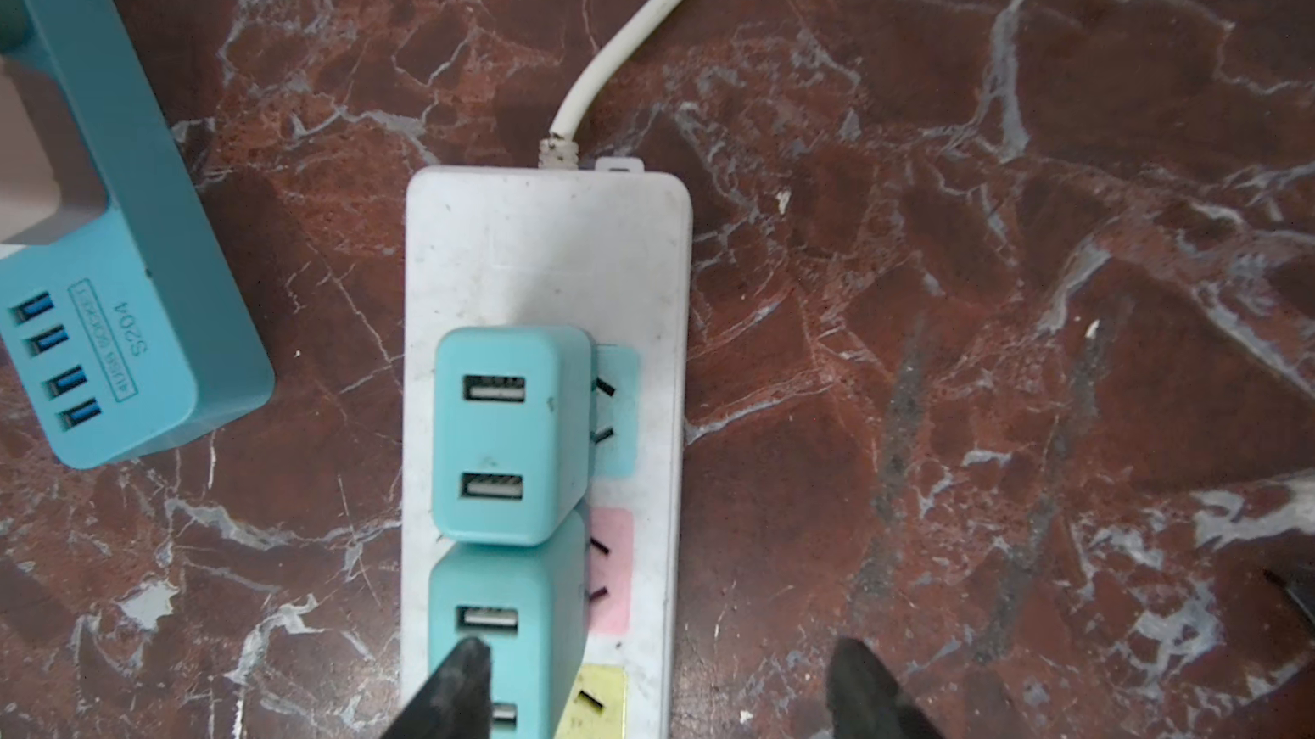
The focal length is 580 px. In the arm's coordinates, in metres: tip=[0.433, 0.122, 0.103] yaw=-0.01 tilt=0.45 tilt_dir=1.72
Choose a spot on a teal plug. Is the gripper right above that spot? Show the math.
Teal plug: at (506, 593)
Spot straight below the gripper: (663, 525)
Offset right in the picture ≈ -0.029 m
Offset up in the picture ≈ 0.002 m
Picture right, in the arm's axes = (cos(yaw), sin(yaw)) = (cos(-0.01), sin(-0.01)) = (1.000, -0.010)
Picture up, in the arm's axes = (-sin(yaw), cos(yaw)) = (0.010, 1.000)
Move = offset right * picture right + offset up * picture up = -0.029 * (1.000, -0.010) + 0.002 * (0.010, 1.000) = (-0.029, 0.002) m
Goal = tip + move = (0.433, 0.122) + (-0.029, 0.002) = (0.404, 0.124) m
Length of the move = sqrt((-0.029)^2 + 0.002^2) = 0.029 m
Lined up (within 0.02 m)? 0.029 >= 0.02, so no
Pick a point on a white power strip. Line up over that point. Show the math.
White power strip: at (529, 246)
Spot straight below the gripper: (663, 525)
Offset right in the picture ≈ -0.036 m
Offset up in the picture ≈ 0.072 m
Picture right, in the arm's axes = (cos(yaw), sin(yaw)) = (cos(-0.01), sin(-0.01)) = (1.000, -0.010)
Picture up, in the arm's axes = (-sin(yaw), cos(yaw)) = (0.010, 1.000)
Move = offset right * picture right + offset up * picture up = -0.036 * (1.000, -0.010) + 0.072 * (0.010, 1.000) = (-0.035, 0.072) m
Goal = tip + move = (0.433, 0.122) + (-0.035, 0.072) = (0.398, 0.194) m
Length of the move = sqrt((-0.035)^2 + 0.072^2) = 0.080 m
Lined up before moving (within 0.02 m)? 0.080 >= 0.02, so no
